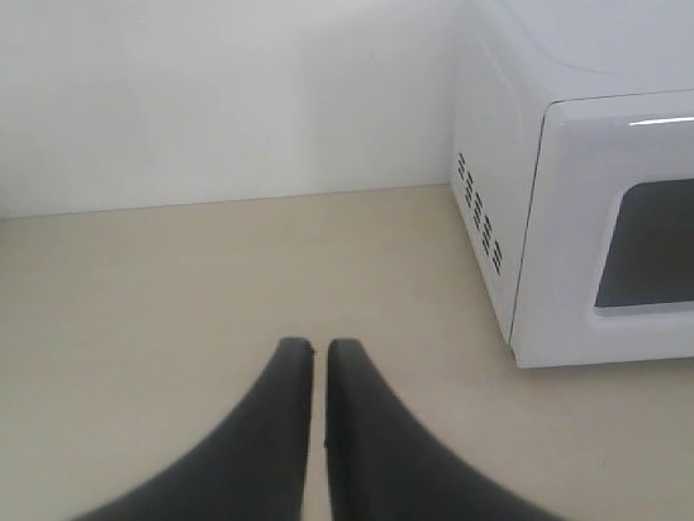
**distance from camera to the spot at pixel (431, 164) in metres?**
From the lens, the spot at pixel (431, 164) is about 0.765 m away.

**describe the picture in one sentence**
Two dark gripper fingers extend over a mostly bare beige surface, with a white wall behind and part of a white microwave on the right.

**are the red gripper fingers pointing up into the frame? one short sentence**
They do point up into the frame, but they're dark grey or black, not red.

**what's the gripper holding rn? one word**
Nothing

